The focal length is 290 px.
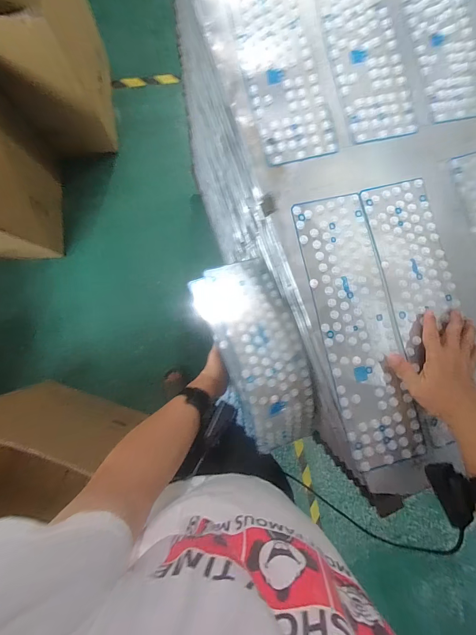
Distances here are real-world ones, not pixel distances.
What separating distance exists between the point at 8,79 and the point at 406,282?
1.381 m

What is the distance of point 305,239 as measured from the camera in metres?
0.451

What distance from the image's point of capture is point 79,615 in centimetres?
19.6

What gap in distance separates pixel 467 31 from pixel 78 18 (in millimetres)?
1283

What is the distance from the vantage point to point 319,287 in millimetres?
449

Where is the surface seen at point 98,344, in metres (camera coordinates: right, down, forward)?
(-0.718, 0.137, 1.527)

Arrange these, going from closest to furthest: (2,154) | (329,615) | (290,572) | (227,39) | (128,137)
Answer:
(329,615), (290,572), (227,39), (2,154), (128,137)

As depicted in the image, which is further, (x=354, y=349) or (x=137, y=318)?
(x=137, y=318)

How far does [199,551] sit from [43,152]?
1518 mm

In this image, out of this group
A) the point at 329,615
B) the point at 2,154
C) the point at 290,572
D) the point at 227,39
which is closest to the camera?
the point at 329,615

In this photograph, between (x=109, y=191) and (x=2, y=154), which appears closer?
(x=2, y=154)

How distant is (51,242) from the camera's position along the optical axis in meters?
1.381

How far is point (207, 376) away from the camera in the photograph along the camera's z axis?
0.545 meters

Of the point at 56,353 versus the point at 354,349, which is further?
the point at 56,353

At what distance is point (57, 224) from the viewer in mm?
1373

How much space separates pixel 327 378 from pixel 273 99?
45.3 cm

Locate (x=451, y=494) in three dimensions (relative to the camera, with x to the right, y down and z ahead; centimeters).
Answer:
(27.8, 22.9, 37.9)

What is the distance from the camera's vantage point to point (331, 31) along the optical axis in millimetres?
450

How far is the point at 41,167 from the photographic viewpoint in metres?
1.224

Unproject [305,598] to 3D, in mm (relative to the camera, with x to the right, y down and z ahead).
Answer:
(58, 240, 258)

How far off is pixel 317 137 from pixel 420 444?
508mm

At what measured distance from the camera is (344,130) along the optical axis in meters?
0.456

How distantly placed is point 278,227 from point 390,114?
272 millimetres
